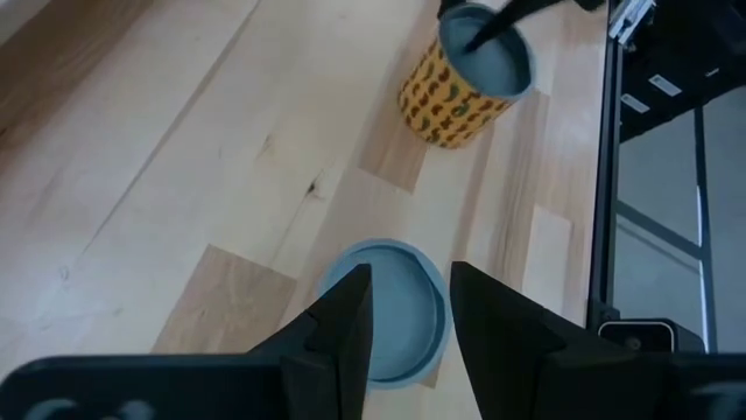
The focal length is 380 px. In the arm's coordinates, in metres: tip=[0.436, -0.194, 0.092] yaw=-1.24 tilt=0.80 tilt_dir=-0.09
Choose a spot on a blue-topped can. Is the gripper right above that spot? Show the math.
Blue-topped can: pixel (391, 306)
Where the gripper would land: (325, 313)
Gap right in the picture ≈ 0.025 m
Gap up in the picture ≈ 0.001 m
Picture right, in the arm's axes = (cos(yaw), sin(yaw)) = (cos(-1.24), sin(-1.24)) = (0.325, -0.946)
Picture up, in the arm's axes = (-sin(yaw), cos(yaw)) = (0.946, 0.325)
Move = gap right × picture right + gap up × picture up = 0.025 × (0.325, -0.946) + 0.001 × (0.946, 0.325) = (0.009, -0.023) m
Goal = tip + move = (0.436, -0.194) + (0.009, -0.023) = (0.445, -0.217) m
Length of the move = √(0.009² + (-0.023)²) = 0.025 m
Lined up (within 0.02 m)? 0.025 ≥ 0.02, so no
